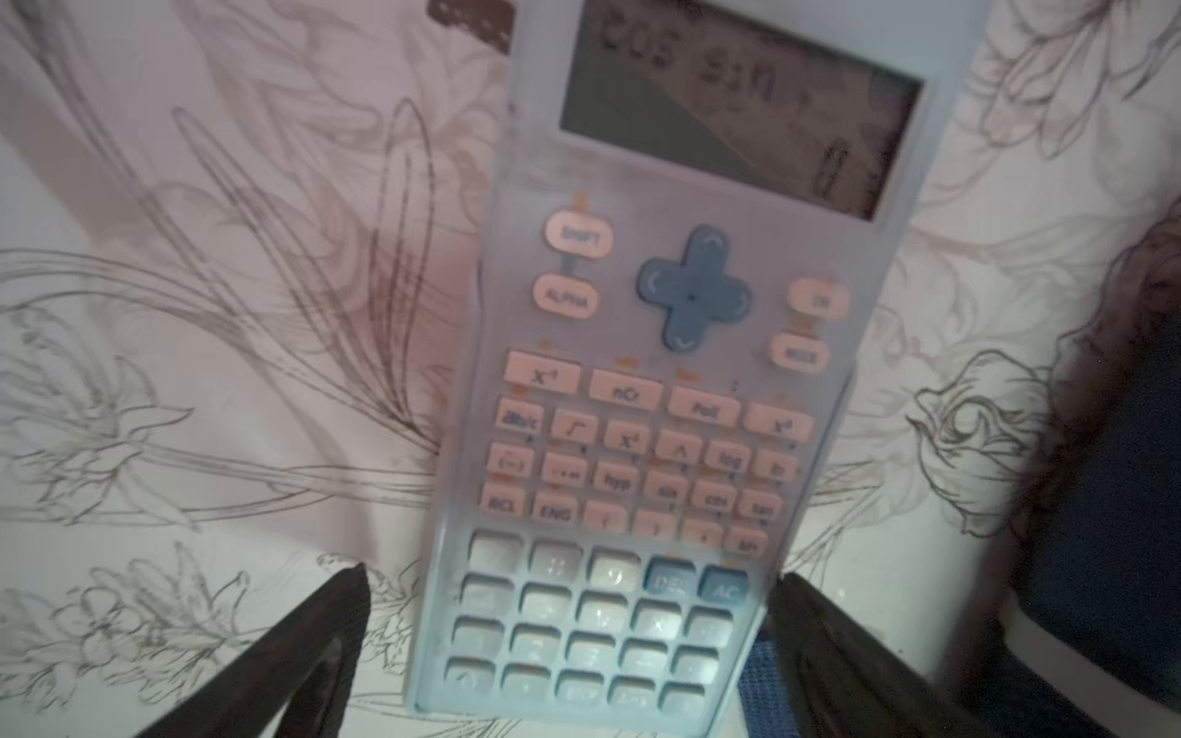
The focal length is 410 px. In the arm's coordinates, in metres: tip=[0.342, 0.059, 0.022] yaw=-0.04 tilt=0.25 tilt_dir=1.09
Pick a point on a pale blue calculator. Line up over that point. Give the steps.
Pale blue calculator: pixel (671, 416)
Going straight down, the gripper lands at: (572, 594)
Error right in the image ≈ 0.019 m
Error up in the image ≈ 0.042 m
Image right, in the arm's axes = (cos(yaw), sin(yaw)) = (cos(-0.04), sin(-0.04)) = (0.999, -0.040)
Image up, in the arm's axes = (-sin(yaw), cos(yaw)) = (0.040, 0.999)
Move = error right * image right + error up * image up = 0.019 * (0.999, -0.040) + 0.042 * (0.040, 0.999) = (0.021, 0.041) m
Target = tip + move = (0.342, 0.059) + (0.021, 0.041) = (0.363, 0.100) m
Length of the move = sqrt(0.021^2 + 0.041^2) = 0.046 m
Lined up before the move (within 0.02 m)? 0.046 >= 0.02, so no
